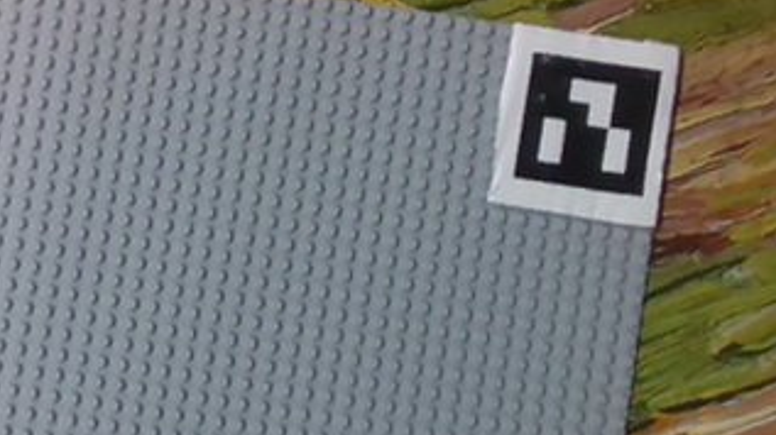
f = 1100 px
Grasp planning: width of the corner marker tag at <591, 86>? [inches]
2.6 inches
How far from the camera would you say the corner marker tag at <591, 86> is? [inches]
16.8 inches
